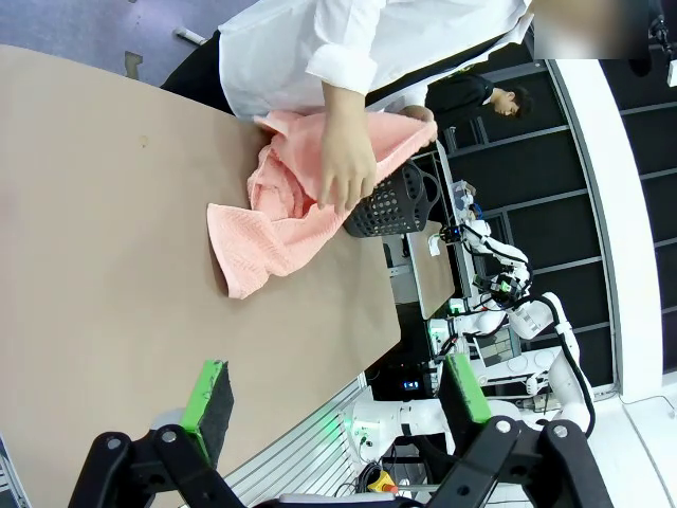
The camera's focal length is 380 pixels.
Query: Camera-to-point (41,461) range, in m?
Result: 0.26 m
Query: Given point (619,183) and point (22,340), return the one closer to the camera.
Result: point (22,340)
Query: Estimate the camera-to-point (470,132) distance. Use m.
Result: 4.39 m
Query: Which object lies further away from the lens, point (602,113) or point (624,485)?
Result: point (602,113)
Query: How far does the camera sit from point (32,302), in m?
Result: 0.30 m
